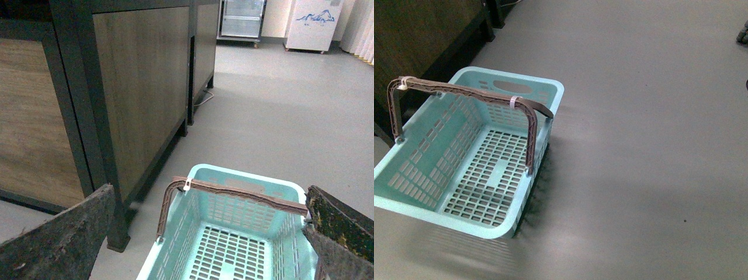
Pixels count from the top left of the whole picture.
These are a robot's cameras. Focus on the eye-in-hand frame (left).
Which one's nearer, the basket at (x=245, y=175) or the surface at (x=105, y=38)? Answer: The surface at (x=105, y=38), I think.
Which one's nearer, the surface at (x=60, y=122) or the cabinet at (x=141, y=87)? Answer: The surface at (x=60, y=122), I think.
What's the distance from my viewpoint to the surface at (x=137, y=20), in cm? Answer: 51.2 cm, roughly.
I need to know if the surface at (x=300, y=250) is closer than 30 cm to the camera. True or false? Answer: False.
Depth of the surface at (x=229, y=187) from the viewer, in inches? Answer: It's 15.5 in away.
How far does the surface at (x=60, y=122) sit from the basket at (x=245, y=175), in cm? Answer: It's about 44.5 cm.
